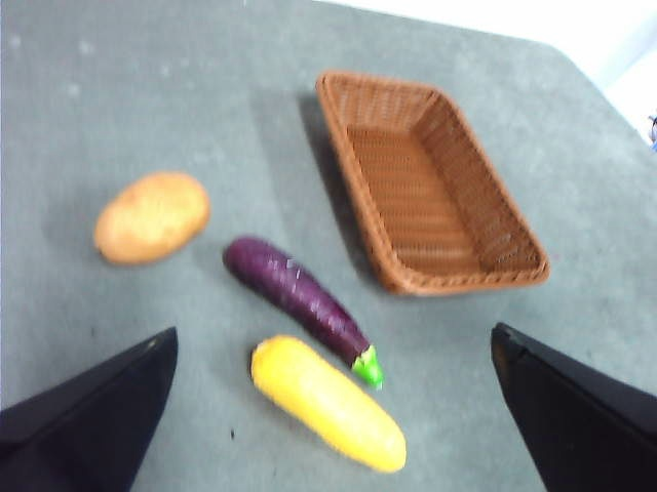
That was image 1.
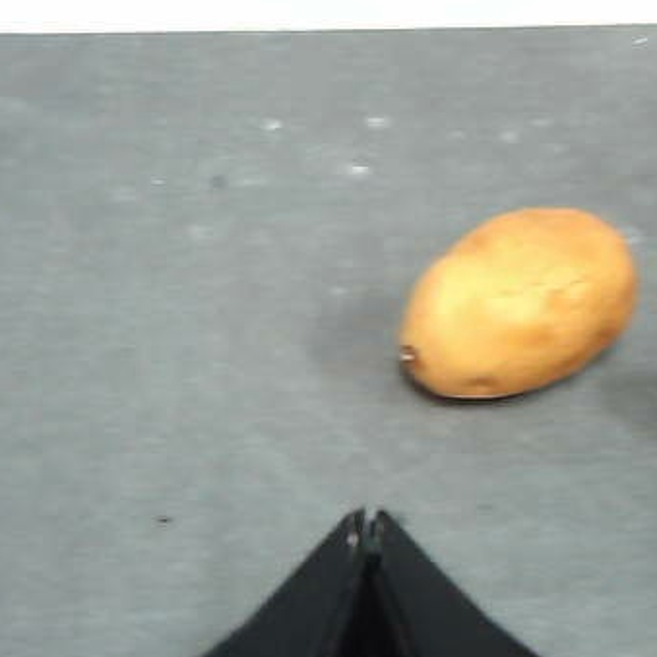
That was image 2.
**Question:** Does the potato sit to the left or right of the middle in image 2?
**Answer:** right

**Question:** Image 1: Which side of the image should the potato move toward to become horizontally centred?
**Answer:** right

